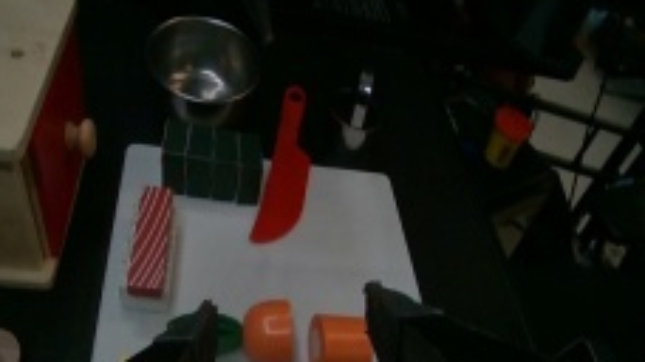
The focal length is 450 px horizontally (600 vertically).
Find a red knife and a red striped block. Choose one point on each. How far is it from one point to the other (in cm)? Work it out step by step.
Red knife: at (284, 193), depth ≈ 43.2 cm
Red striped block: at (148, 270), depth ≈ 32.0 cm
Gap across the image ≈ 11.0 cm
Depth gap = 43.2 − 32.0 = 11.2 cm
Distance = √(gap across the image² + depth gap²) = √(11.0² + 11.2²) = 15.7 cm
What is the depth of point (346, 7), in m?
0.664
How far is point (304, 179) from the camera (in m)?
0.448
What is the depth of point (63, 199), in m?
0.349
